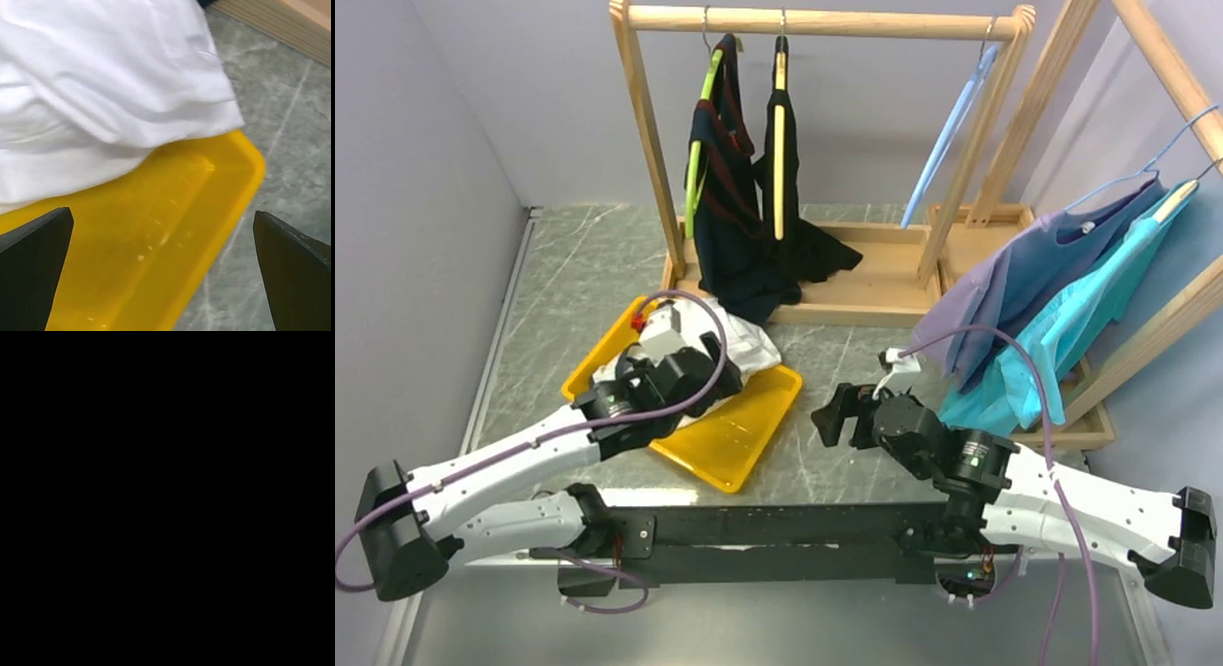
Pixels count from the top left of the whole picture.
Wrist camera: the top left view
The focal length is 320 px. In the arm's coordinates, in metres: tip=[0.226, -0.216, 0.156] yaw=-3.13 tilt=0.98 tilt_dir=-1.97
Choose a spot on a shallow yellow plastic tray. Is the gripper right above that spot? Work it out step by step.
Shallow yellow plastic tray: at (159, 251)
Going straight down, the gripper lands at: (84, 197)
Offset right in the image ~ 0.071 m
Offset up in the image ~ -0.054 m
Image right, in the arm's axes = (cos(yaw), sin(yaw)) = (cos(-3.13), sin(-3.13)) = (-1.000, -0.012)
Image up, in the arm's axes = (-sin(yaw), cos(yaw)) = (0.012, -1.000)
Move = offset right * image right + offset up * image up = 0.071 * (-1.000, -0.012) + (-0.054) * (0.012, -1.000) = (-0.072, 0.053) m
Goal = tip + move = (0.226, -0.216) + (-0.072, 0.053) = (0.154, -0.163) m
Distance to move = sqrt((-0.072)**2 + 0.053**2) = 0.089 m
Lined up (within 0.02 m)? 0.089 >= 0.02, so no
